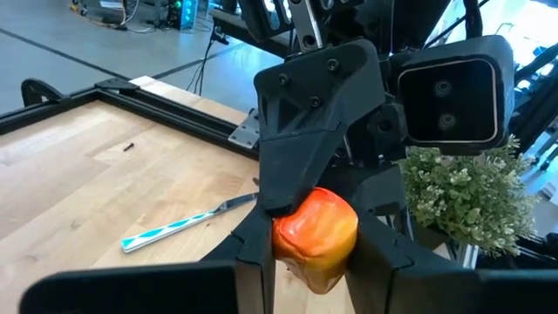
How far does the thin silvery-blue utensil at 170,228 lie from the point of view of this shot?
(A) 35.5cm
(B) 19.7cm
A
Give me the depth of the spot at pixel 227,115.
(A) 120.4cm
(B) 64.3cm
B
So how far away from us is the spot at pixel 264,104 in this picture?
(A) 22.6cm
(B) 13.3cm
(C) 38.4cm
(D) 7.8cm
B
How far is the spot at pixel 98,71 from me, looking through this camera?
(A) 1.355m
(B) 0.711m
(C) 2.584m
C
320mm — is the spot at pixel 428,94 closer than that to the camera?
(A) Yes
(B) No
A
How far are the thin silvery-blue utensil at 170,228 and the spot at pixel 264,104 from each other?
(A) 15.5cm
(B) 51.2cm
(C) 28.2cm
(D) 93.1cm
C
